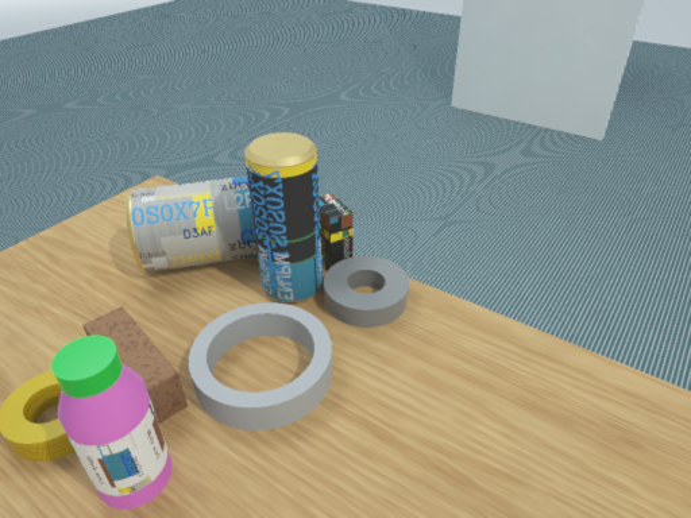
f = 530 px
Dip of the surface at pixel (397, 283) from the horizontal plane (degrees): 0
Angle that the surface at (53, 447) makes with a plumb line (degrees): 1
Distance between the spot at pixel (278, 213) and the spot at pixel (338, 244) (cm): 8.3
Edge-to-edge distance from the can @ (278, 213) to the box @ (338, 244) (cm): 0.9
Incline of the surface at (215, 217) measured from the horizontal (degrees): 54
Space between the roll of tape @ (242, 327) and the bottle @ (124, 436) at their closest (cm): 3.5
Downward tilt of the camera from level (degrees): 37
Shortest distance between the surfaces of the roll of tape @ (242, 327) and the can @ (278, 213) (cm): 2.4
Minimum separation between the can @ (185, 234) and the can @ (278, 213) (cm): 0.9
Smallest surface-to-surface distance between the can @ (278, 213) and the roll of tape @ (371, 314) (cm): 0.4
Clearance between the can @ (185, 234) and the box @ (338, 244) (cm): 4.4
